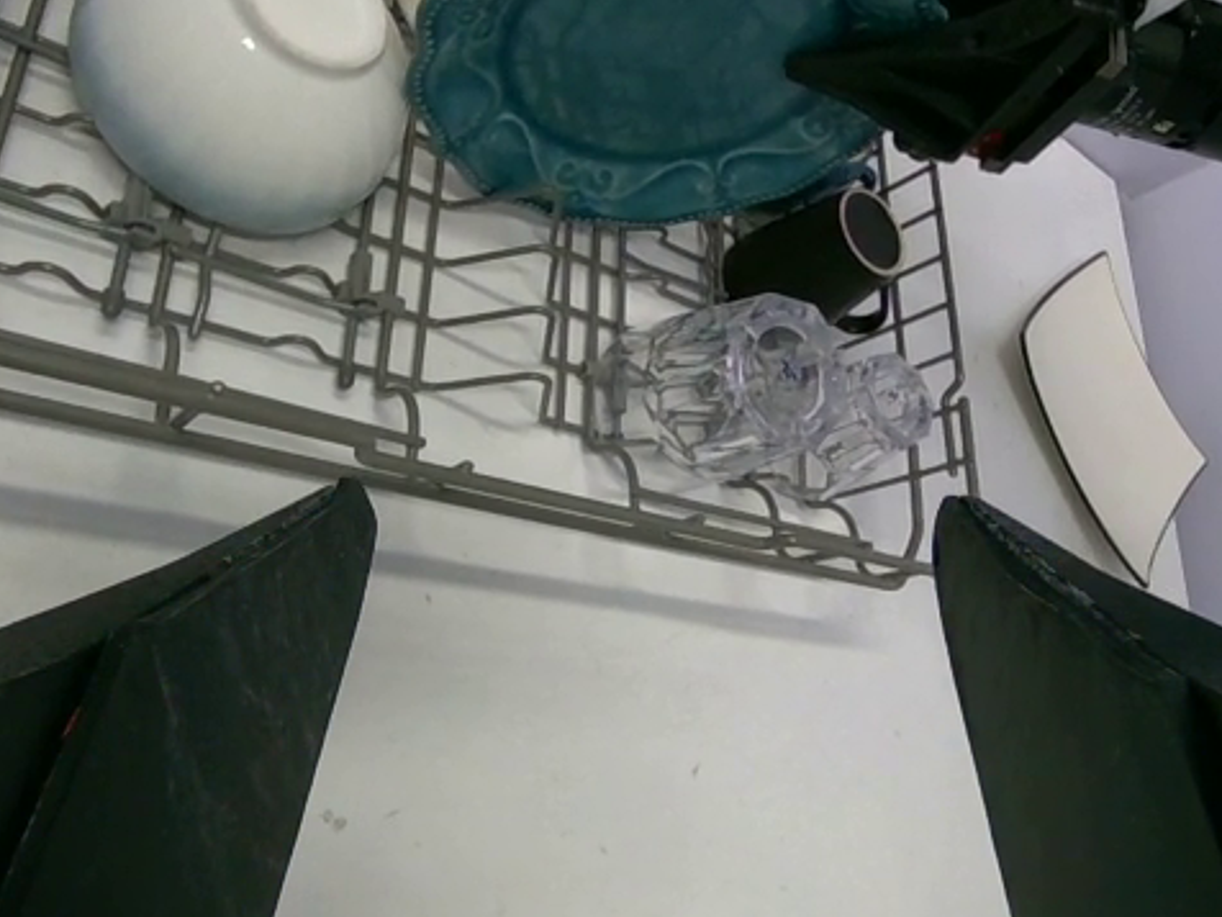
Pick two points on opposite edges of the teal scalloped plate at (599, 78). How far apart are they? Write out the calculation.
Actual size ~ 19.8 cm
Edge pixels: (410, 81), (942, 9)
Apparent size = sqrt((942 - 410)**2 + (81 - 9)**2) = 537 px
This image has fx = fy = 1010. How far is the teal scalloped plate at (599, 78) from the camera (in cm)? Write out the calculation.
Depth = focal length * actual size / apparent size = 1010 * 19.8 / 537 = 37.2 cm
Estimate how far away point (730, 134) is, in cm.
44.7
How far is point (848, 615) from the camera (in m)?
0.553
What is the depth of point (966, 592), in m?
0.133
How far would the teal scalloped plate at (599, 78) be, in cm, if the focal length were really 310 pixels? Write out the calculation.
Depth = focal length * actual size / apparent size = 310 * 19.8 / 537 = 11.4 cm
